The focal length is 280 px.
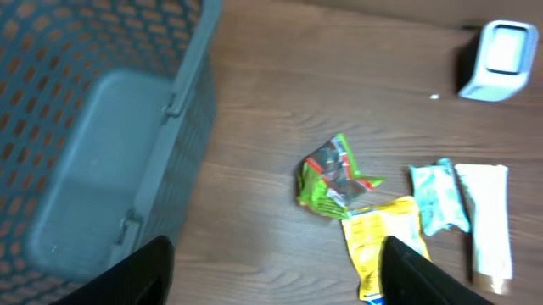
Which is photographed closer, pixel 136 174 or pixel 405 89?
pixel 136 174

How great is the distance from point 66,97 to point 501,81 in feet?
2.443

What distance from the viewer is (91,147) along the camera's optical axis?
1.534 ft

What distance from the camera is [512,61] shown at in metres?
0.488

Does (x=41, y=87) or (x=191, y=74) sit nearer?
(x=191, y=74)

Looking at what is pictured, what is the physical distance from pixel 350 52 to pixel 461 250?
1.396 feet

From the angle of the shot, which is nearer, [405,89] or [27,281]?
[27,281]

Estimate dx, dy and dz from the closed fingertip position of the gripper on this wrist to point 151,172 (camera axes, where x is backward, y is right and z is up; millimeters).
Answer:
(-125, -96, 18)

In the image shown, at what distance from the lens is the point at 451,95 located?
549 millimetres

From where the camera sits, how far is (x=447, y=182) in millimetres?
470

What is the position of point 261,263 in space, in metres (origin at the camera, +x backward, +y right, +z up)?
(-0.465, -0.019, -0.187)

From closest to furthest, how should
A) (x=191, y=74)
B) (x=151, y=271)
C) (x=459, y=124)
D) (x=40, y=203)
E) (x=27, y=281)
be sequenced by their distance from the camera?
(x=151, y=271) < (x=191, y=74) < (x=27, y=281) < (x=40, y=203) < (x=459, y=124)

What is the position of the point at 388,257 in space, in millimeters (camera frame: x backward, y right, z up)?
(-82, 35, -31)

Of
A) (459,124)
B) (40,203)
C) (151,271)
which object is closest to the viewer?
(151,271)

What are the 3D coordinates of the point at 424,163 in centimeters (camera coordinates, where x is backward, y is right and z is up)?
(-51.5, 28.4, -1.8)

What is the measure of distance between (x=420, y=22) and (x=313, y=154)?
0.390 metres

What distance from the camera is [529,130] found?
0.536 meters

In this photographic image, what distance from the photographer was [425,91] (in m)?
0.549

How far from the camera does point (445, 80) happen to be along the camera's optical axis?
1.827 ft

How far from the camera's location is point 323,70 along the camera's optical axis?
55.5cm

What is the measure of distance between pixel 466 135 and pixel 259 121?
40.2 centimetres

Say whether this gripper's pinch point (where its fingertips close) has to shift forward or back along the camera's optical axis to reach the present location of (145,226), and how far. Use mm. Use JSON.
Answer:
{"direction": "forward", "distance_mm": 116}

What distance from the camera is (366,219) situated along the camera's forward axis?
473 mm

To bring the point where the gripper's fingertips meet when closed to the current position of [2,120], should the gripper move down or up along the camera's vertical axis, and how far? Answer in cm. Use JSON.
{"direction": "up", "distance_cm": 7.6}

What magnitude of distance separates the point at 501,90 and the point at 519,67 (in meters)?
0.045

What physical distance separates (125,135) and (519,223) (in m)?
0.719

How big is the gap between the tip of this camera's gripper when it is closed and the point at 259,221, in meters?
0.396
